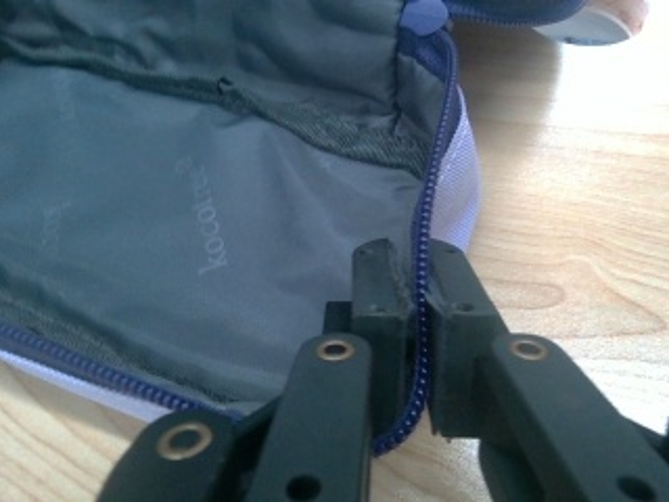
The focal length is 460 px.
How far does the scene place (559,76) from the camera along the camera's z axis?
0.160 m

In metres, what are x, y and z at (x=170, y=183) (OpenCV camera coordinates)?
(-0.051, -0.021, 0.146)

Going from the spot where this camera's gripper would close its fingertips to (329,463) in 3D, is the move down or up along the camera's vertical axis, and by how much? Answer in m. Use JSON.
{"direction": "down", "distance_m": 0.016}

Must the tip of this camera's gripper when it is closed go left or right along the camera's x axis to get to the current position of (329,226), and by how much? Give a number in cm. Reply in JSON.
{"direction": "left", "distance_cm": 1.8}

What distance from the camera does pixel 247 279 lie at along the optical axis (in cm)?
11.5

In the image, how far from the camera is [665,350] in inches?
4.30

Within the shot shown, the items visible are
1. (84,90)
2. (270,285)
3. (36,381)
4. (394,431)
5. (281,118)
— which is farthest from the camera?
(84,90)

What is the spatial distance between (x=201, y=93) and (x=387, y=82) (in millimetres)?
72

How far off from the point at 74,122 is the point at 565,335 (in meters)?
0.181

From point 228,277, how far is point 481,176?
0.084m

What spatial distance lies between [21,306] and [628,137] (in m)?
0.187

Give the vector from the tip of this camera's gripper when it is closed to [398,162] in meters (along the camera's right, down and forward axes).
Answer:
(0.002, -0.032, 0.019)

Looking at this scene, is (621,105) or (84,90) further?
(84,90)

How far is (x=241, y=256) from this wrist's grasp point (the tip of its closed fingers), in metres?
0.042

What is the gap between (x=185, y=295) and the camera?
11.6 centimetres

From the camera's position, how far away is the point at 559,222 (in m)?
0.131

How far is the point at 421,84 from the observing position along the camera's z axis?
0.132 metres

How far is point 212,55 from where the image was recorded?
170 mm

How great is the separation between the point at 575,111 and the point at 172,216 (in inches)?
5.38

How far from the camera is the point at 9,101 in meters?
0.180

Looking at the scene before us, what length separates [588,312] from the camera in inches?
4.60

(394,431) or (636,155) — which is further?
(636,155)

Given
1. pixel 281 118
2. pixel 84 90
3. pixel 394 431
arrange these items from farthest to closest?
pixel 84 90 > pixel 281 118 > pixel 394 431

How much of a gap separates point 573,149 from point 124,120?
0.158m

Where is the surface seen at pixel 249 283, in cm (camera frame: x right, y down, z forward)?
(-2.1, 0.8, 11.4)

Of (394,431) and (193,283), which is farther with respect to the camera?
(193,283)

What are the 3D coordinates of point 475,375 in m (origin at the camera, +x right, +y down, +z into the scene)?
(0.023, 0.020, 0.072)
